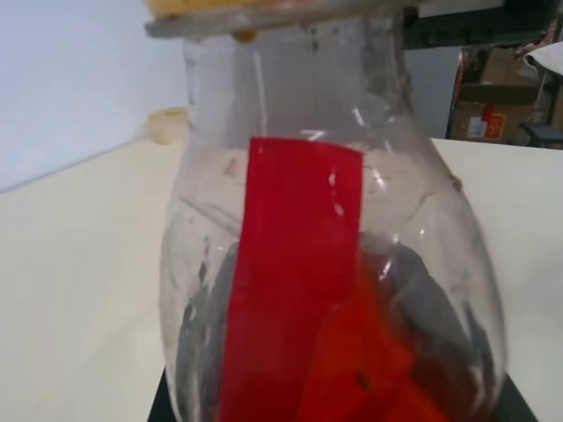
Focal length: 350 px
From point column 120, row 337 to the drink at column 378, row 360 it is 27.2 centimeters.
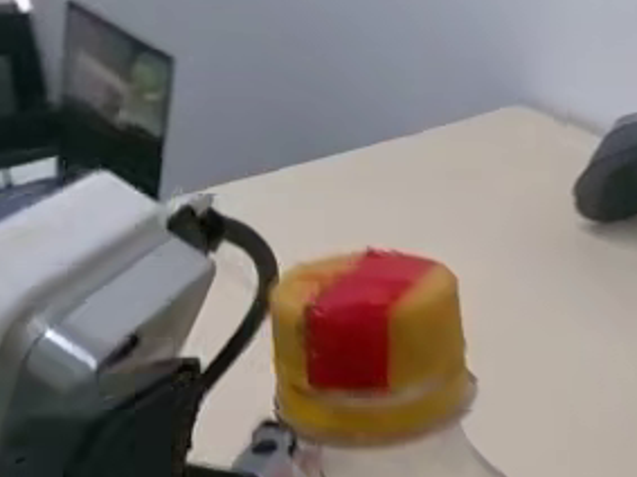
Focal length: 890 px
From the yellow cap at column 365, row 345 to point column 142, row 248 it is 5.0 centimeters.
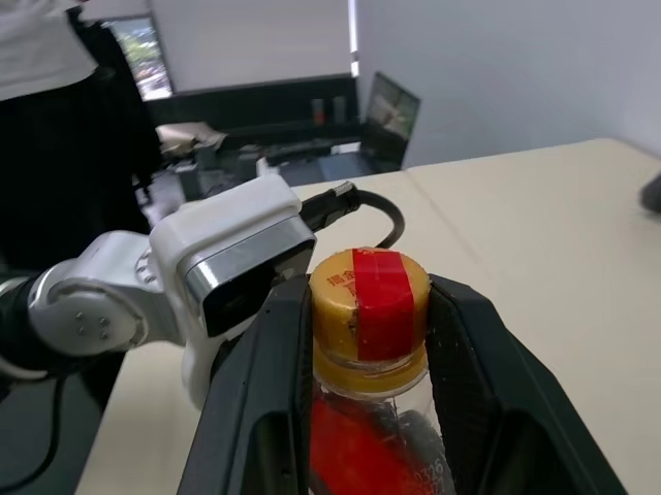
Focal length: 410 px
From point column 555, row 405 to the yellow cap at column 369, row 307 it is 3.6 centimeters.
